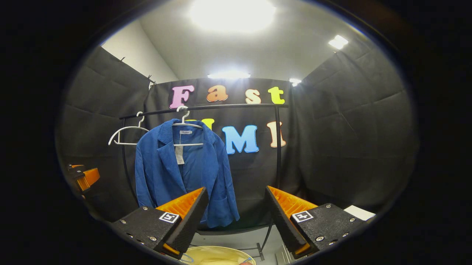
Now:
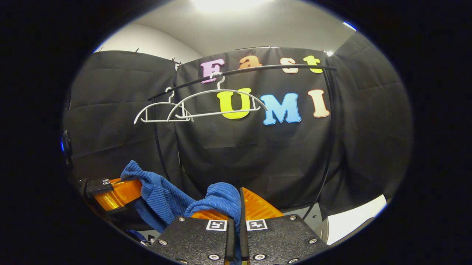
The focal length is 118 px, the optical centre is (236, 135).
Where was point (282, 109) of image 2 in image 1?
[241, 140]
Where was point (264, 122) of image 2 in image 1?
[224, 151]
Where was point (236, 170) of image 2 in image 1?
hidden
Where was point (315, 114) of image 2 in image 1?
[272, 144]
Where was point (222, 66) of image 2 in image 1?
[192, 93]
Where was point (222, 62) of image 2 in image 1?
[193, 88]
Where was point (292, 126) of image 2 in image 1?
[251, 156]
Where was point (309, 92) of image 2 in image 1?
[268, 124]
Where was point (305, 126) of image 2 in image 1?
[263, 155]
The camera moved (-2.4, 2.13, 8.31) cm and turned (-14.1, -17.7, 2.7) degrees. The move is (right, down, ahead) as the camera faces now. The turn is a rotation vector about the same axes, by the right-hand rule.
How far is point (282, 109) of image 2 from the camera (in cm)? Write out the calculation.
In image 1: (241, 140)
Lens distortion: too large to triangulate
Estimated depth ≈ 98.0 cm
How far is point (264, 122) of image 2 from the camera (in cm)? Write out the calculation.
In image 1: (224, 151)
Lens distortion: small
Without the rotation = (224, 151) rotated by (14.1, 17.7, -2.7) degrees = (261, 121)
Disparity in x = 261 - 264 = -3 px, too small to triangulate
Estimated depth ≈ 102.4 cm
